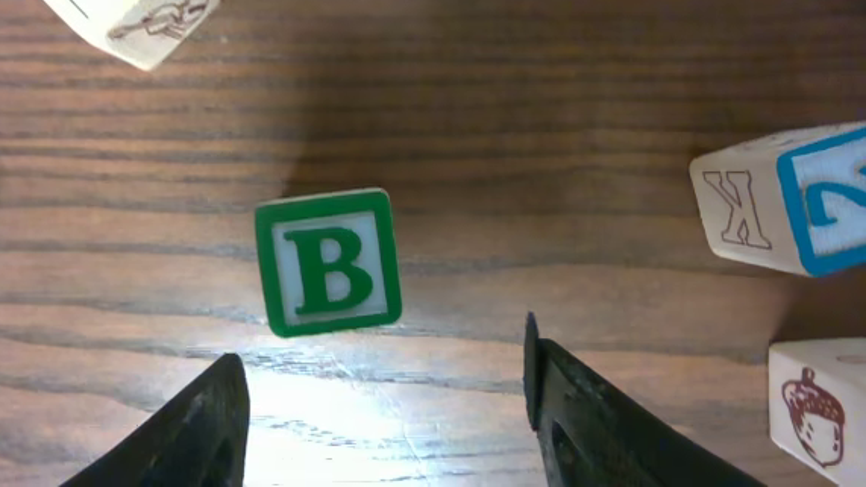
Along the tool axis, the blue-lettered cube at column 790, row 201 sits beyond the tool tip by 2.9 cm.
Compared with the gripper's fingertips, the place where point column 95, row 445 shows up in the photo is lower.
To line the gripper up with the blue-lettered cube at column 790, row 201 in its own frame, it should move 9.3 cm right and 2.8 cm up.
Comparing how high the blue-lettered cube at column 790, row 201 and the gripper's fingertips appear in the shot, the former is higher.
